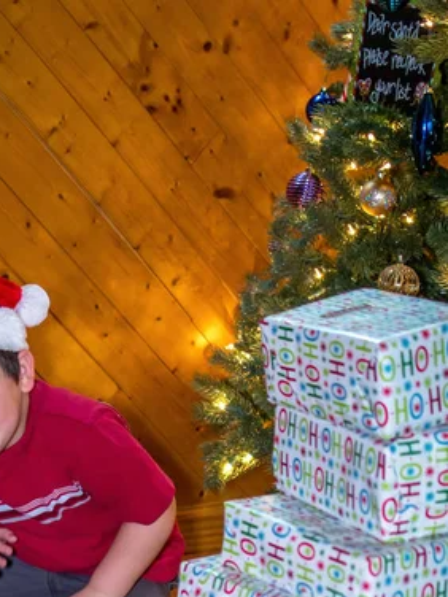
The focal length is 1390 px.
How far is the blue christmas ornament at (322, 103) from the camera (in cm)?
255.1
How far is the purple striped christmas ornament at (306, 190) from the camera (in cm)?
259.6
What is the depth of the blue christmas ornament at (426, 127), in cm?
213.7
